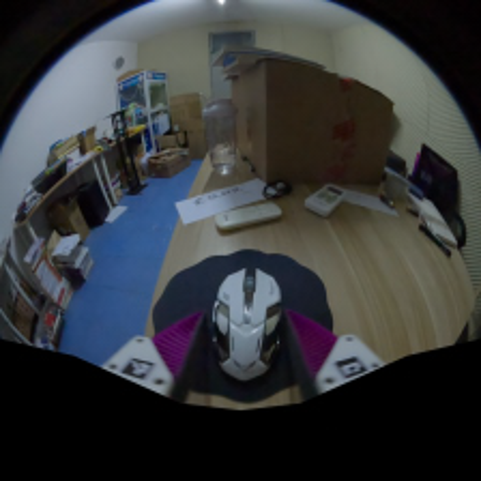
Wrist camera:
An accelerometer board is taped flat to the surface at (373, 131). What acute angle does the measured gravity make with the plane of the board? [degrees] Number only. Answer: 0
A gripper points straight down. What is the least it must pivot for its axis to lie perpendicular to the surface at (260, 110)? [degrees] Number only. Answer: 89
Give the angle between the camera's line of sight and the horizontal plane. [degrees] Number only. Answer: 43
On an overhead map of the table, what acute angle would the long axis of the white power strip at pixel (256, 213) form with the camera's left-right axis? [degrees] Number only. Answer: 18
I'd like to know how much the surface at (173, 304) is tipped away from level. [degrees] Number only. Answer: 1
